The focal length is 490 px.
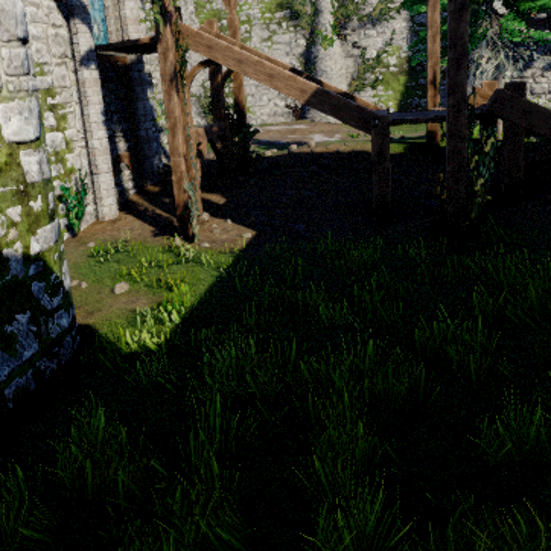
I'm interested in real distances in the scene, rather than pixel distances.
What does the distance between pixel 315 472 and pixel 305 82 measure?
9.23m

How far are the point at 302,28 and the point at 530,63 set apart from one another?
14.9 meters

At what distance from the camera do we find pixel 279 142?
2729 cm

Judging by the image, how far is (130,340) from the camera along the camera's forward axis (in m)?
7.00

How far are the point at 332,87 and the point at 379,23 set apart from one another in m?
24.1

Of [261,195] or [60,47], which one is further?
[261,195]

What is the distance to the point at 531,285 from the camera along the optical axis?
24.5ft

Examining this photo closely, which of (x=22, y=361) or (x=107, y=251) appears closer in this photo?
(x=22, y=361)

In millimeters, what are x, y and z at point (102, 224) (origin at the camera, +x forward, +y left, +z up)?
(13647, 5088, 1515)

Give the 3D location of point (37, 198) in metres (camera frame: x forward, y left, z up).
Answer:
(5.88, 3.10, 1.00)

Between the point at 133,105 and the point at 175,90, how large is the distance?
210 inches

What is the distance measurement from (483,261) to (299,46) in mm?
31380

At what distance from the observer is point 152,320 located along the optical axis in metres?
7.15

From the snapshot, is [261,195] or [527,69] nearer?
[261,195]

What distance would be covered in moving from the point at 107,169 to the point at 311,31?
27.3 meters

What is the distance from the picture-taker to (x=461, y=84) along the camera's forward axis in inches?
380

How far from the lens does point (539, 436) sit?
4847 mm

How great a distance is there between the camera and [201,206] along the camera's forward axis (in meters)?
13.4

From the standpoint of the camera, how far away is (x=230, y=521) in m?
4.04

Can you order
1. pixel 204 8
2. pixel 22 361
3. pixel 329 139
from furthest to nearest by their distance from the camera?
pixel 204 8 > pixel 329 139 > pixel 22 361

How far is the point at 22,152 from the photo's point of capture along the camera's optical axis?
5.53 m

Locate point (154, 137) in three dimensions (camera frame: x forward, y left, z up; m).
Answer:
(17.47, 4.59, 5.25)

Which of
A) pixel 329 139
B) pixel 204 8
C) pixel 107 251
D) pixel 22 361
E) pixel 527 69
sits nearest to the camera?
pixel 22 361
